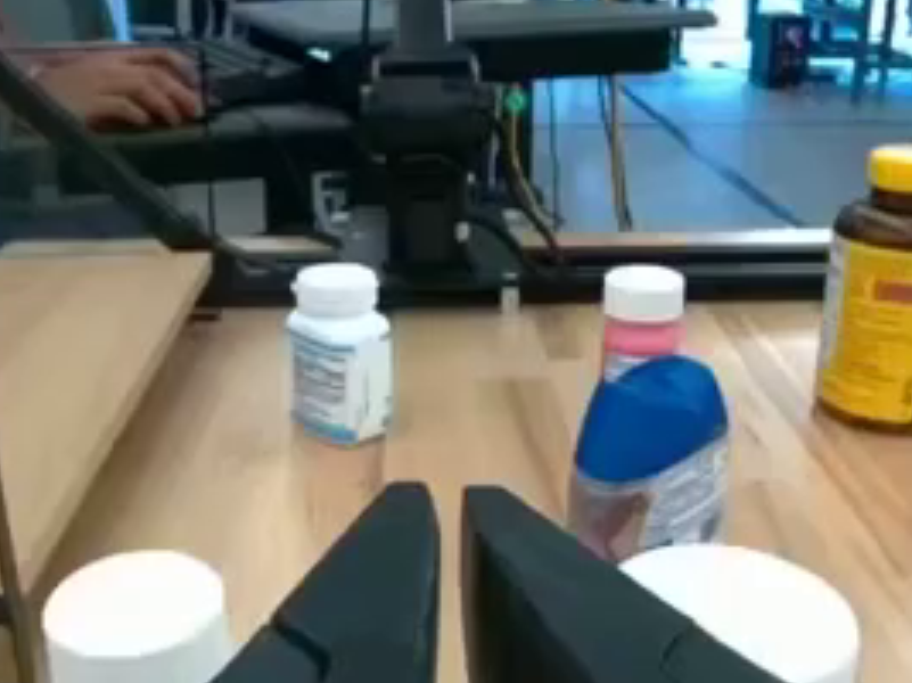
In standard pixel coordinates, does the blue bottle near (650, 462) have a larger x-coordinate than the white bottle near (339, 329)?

Yes

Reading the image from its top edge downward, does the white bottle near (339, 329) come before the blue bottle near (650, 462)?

Yes

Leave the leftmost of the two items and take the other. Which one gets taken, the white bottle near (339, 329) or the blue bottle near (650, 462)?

The blue bottle

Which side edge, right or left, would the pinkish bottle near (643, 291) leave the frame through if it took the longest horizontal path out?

Left

